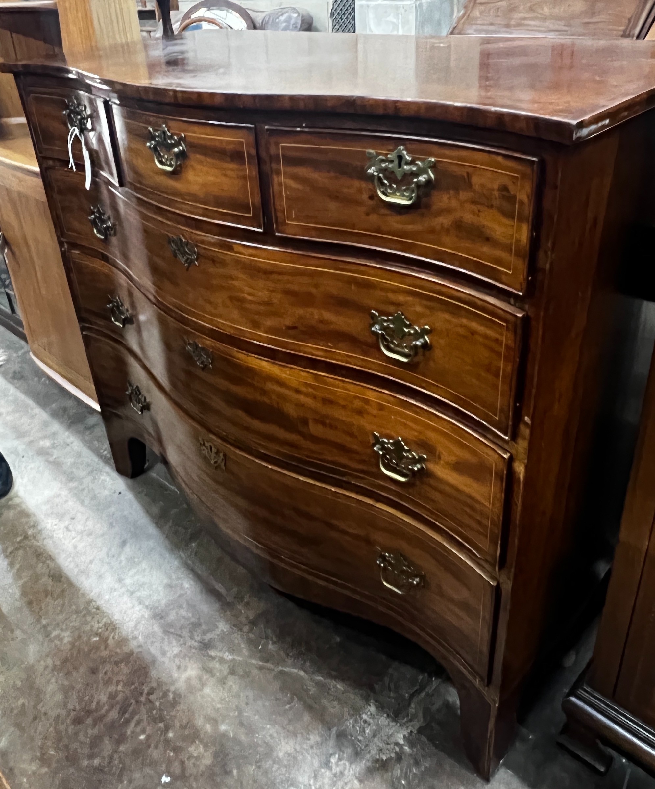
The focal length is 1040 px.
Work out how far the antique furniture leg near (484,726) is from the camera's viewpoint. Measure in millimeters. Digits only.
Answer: 1501
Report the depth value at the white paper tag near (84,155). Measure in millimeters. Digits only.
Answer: 1658
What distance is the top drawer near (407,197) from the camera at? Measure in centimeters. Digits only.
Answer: 119.6
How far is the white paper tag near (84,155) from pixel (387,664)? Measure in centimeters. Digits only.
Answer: 97.0
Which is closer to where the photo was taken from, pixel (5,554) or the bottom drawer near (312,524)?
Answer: bottom drawer near (312,524)
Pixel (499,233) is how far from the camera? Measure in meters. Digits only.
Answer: 1.149
